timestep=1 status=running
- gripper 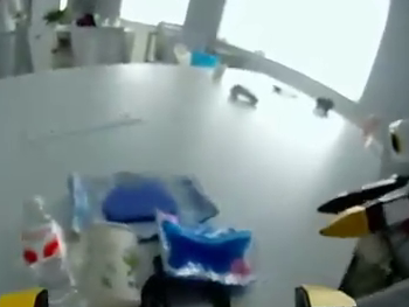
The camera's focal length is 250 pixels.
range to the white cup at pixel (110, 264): 20 centimetres
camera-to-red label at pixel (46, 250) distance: 19 centimetres
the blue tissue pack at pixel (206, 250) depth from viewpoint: 28 centimetres
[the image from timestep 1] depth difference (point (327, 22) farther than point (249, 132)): 125 centimetres
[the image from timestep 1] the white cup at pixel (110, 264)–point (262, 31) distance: 275 centimetres
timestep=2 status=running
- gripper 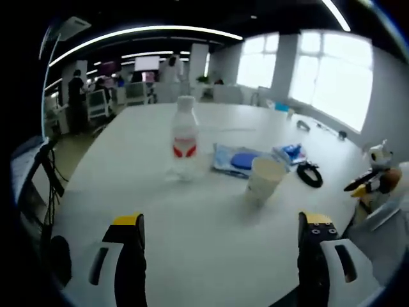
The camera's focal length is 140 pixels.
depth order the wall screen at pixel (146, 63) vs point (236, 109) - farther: the wall screen at pixel (146, 63)
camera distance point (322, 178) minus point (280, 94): -223 centimetres
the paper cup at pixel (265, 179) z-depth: 22 centimetres
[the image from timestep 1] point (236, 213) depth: 42 centimetres
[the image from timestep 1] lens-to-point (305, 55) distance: 223 centimetres
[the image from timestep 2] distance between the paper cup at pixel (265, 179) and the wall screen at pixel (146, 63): 345 centimetres
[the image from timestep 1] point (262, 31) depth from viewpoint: 243 centimetres
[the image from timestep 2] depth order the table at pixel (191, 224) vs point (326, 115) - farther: point (326, 115)
